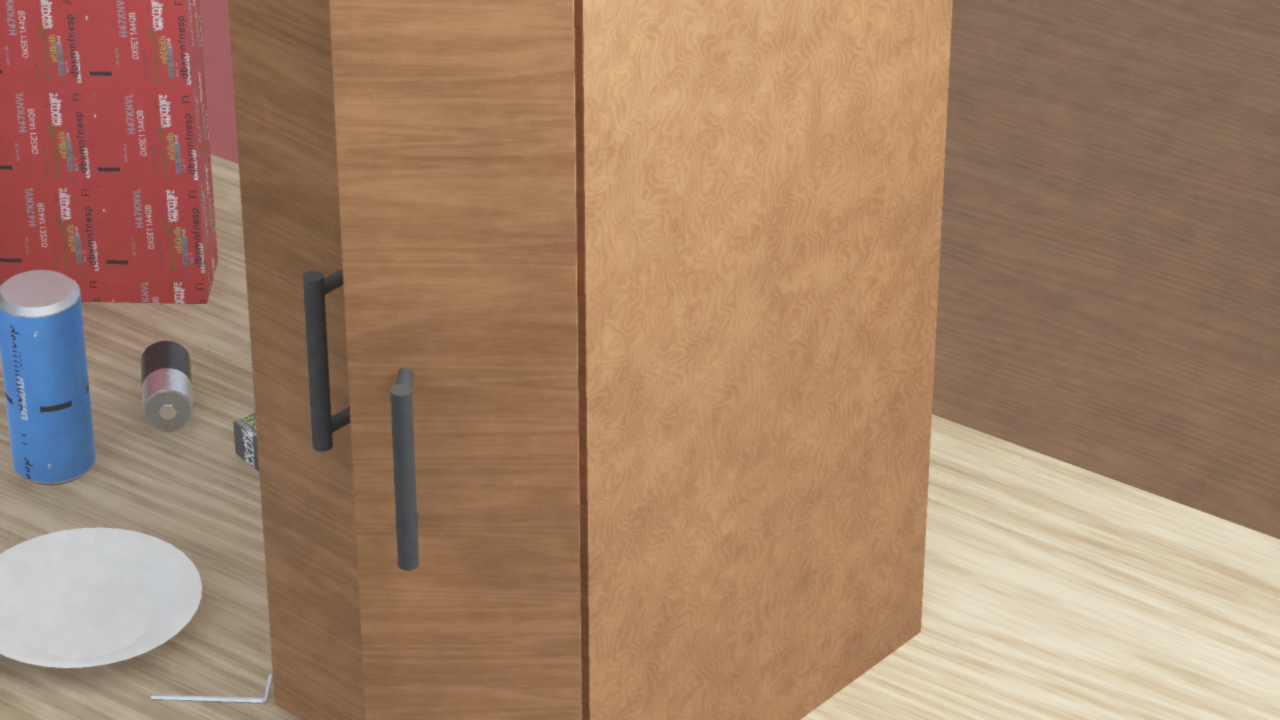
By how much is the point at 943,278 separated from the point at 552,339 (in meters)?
2.405

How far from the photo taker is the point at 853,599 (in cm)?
219.5

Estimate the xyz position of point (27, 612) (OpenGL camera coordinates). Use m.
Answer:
(-0.372, -0.153, -2.281)

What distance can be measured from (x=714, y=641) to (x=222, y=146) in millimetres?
2008

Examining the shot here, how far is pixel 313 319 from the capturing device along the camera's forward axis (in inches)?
77.24

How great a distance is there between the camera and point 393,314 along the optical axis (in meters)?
1.874

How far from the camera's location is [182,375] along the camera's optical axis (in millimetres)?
2458

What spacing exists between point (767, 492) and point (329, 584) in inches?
10.00

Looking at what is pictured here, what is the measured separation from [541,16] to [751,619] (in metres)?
0.468

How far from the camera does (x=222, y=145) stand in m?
4.003

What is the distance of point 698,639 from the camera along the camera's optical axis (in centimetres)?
208.1

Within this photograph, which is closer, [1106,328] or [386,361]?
[386,361]

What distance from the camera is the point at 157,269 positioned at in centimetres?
257.3

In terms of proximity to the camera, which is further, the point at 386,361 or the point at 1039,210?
the point at 1039,210

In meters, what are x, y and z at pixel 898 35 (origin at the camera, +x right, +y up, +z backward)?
(0.139, 0.174, -2.012)

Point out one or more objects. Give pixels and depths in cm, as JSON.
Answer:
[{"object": "battery", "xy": [166, 386], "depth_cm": 244.0}, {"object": "can", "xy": [46, 377], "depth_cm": 235.4}]

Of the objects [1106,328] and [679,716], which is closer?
[679,716]

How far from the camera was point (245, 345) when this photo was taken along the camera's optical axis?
8.343 ft
